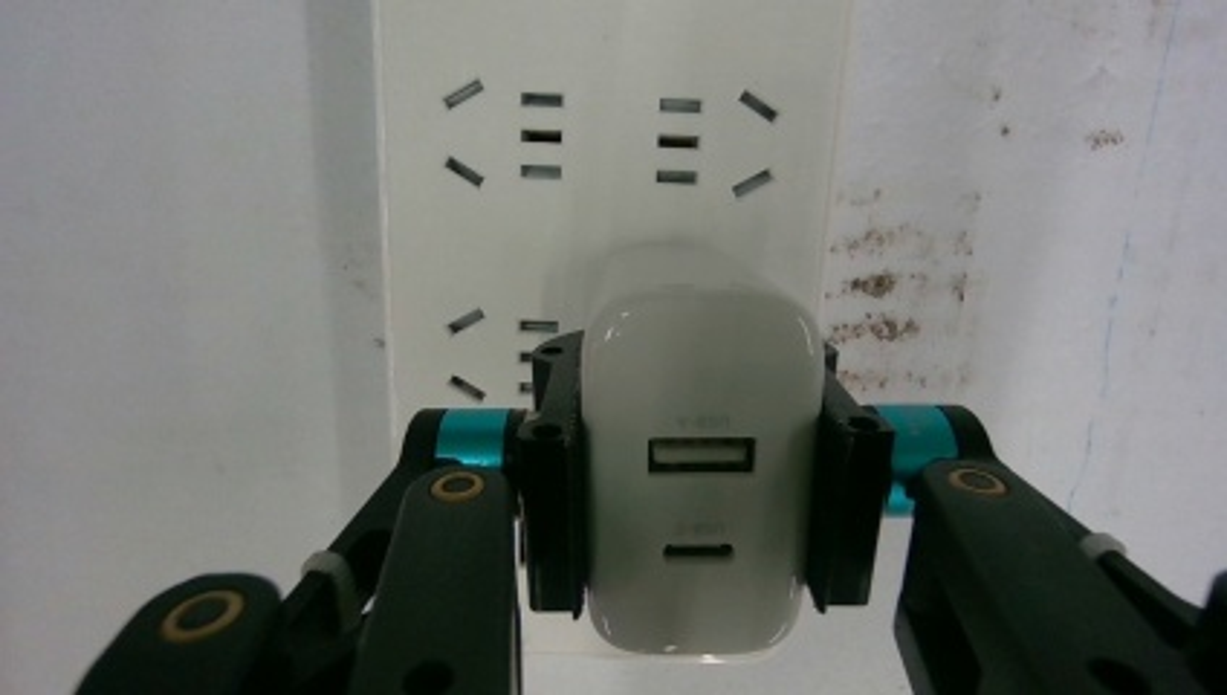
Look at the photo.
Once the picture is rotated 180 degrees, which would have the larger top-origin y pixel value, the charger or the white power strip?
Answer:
The white power strip.
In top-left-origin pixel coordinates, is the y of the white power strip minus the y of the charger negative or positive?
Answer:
Negative.
